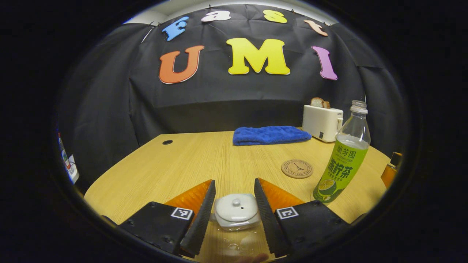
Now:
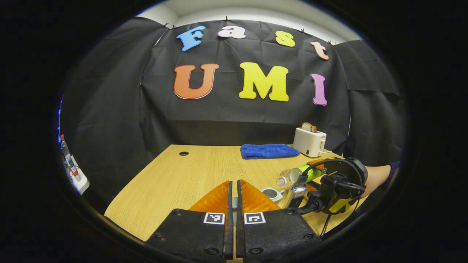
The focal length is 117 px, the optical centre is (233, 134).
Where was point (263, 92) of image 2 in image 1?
[258, 66]
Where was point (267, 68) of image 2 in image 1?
[258, 42]
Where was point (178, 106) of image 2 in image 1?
[164, 92]
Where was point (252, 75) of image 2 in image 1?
[242, 49]
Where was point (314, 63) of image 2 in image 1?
[314, 37]
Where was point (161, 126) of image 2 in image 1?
[150, 116]
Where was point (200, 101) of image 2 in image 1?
[186, 84]
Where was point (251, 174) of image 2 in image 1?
[239, 166]
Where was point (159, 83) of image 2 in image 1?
[146, 74]
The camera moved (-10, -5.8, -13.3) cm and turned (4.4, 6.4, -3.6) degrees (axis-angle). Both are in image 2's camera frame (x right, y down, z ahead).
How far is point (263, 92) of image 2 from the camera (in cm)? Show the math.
Same point in image 1: (258, 66)
Lens distortion: too large to triangulate
Estimated depth ≈ 69.0 cm
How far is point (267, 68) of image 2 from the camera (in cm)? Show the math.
Same point in image 1: (258, 42)
Lens distortion: too large to triangulate
Estimated depth ≈ 65.8 cm
